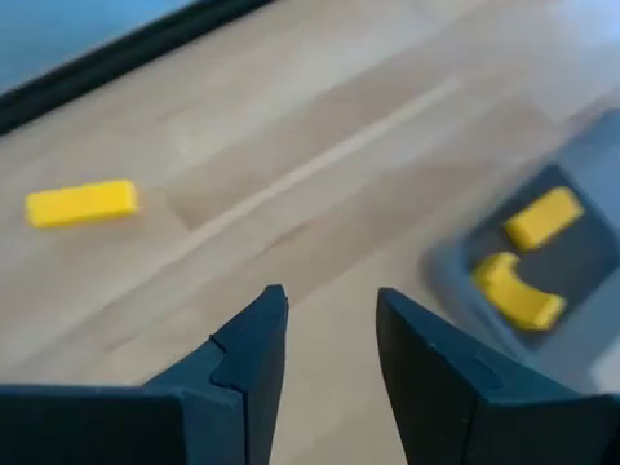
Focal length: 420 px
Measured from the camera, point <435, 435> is 7 cm away.
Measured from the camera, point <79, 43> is 35 cm away.
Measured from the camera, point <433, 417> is 7 cm away.
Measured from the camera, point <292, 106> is 38 cm away.
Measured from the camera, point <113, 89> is 35 cm away.
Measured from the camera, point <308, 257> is 35 cm away.
